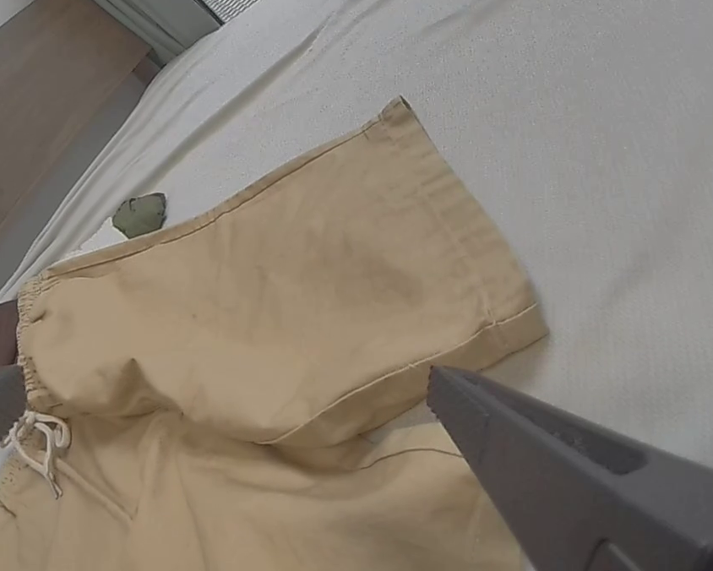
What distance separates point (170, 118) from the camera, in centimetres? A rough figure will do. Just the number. 78
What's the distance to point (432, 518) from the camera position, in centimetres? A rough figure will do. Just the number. 15
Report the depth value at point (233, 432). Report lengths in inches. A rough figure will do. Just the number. 9
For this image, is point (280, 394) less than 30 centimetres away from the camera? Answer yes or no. yes
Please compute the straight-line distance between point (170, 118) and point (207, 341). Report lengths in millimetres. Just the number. 637
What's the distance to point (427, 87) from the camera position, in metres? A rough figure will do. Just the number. 0.34
